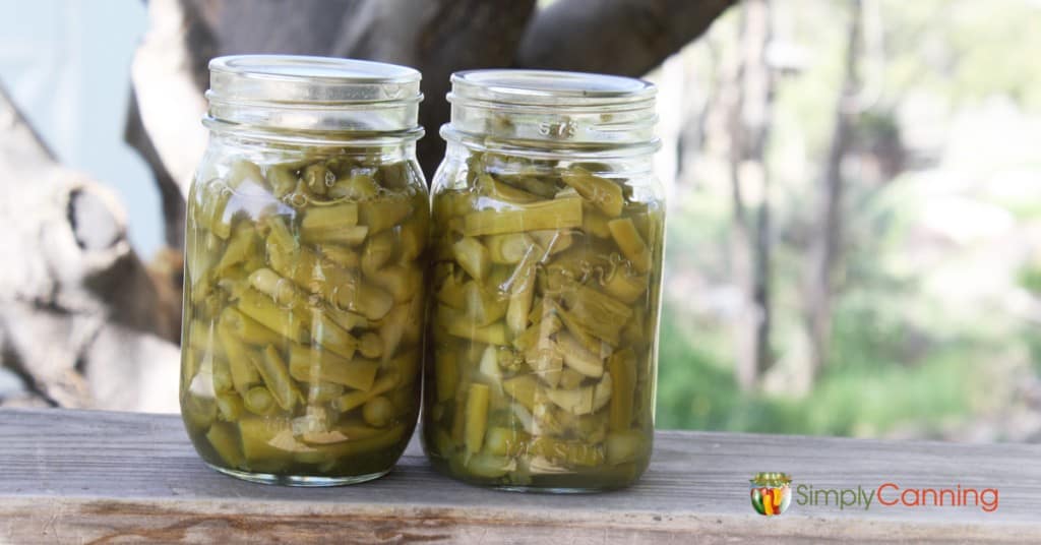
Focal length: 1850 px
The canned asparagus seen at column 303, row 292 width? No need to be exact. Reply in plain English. Just about 0.08 meters.
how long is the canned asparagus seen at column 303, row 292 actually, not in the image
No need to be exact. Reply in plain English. 0.13 meters, roughly.
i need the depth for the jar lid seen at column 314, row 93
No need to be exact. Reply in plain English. I'd estimate 0.59 meters.
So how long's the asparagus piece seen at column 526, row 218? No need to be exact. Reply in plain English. Looks like 0.04 meters.
